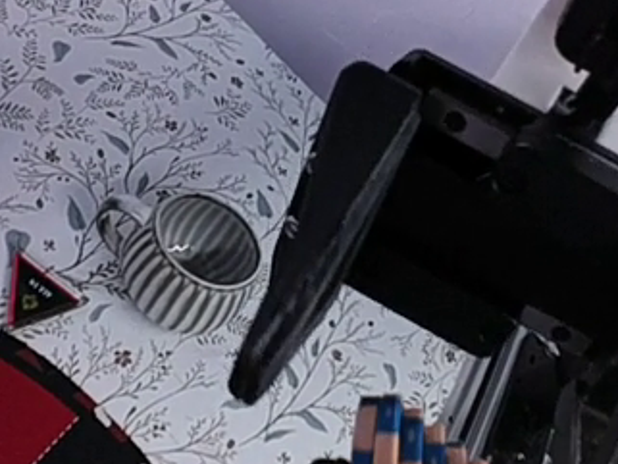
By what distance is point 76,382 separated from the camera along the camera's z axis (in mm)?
433

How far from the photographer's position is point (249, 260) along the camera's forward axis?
0.494 m

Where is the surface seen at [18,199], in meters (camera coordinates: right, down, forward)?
(-0.230, -0.020, 0.486)

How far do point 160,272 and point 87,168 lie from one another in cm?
15.2

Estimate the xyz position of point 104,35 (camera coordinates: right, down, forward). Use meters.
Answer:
(-0.218, -0.197, 0.644)

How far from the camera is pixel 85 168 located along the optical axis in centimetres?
54.0

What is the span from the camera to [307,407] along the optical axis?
0.530 meters

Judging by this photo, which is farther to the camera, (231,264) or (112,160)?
(112,160)

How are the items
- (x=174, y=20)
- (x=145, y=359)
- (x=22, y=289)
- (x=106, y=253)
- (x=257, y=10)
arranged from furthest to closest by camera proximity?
1. (x=257, y=10)
2. (x=174, y=20)
3. (x=106, y=253)
4. (x=145, y=359)
5. (x=22, y=289)

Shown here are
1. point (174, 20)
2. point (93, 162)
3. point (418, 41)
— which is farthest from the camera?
point (418, 41)

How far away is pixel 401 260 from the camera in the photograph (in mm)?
183

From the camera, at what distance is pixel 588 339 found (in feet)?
0.559

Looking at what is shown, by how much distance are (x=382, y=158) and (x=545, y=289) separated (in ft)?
0.221

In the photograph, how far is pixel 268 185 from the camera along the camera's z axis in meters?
0.660

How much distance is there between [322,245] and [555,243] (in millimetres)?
71

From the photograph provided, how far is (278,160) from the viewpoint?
69.1cm

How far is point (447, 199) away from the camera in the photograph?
173 mm

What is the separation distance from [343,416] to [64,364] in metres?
0.234

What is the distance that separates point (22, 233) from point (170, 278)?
0.422 ft

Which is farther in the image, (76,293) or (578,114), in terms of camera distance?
(76,293)

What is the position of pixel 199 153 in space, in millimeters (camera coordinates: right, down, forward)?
(-107, -75, 630)

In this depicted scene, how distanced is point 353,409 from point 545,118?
0.424m

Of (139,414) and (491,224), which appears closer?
(491,224)
